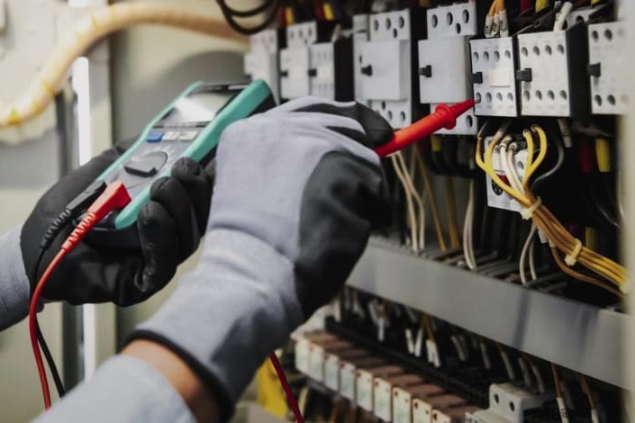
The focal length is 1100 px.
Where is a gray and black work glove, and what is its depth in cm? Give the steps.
Location: (275, 237)
Edges: (197, 373), (352, 104)
Apparent size = sqrt((352 - 197)^2 + (373 - 104)^2) = 310 px
Actual size: about 16.7 cm
Distance from the camera = focal length * actual size / apparent size = 1100 * 16.7 / 310 = 59.3 cm
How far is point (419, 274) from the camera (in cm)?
86.5
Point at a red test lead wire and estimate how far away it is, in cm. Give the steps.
Location: (78, 233)
Edges: (44, 405), (113, 182)
Apparent size = sqrt((113 - 44)^2 + (405 - 182)^2) = 233 px
Actual size: about 14.5 cm
Distance from the camera = focal length * actual size / apparent size = 1100 * 14.5 / 233 = 68.5 cm
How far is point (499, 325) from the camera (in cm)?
78.3
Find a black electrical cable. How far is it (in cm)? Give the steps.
Location: (39, 331)
Edges: (39, 252), (59, 397)
Apparent size = sqrt((59 - 39)^2 + (397 - 252)^2) = 146 px
Actual size: about 9.8 cm
Distance from the camera = focal length * actual size / apparent size = 1100 * 9.8 / 146 = 73.8 cm
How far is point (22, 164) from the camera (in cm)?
101.5
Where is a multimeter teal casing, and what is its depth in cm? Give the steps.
Location: (176, 142)
Edges: (86, 238), (259, 79)
Apparent size = sqrt((259 - 86)^2 + (238 - 79)^2) = 235 px
Actual size: about 16.6 cm
Distance from the camera = focal length * actual size / apparent size = 1100 * 16.6 / 235 = 77.7 cm
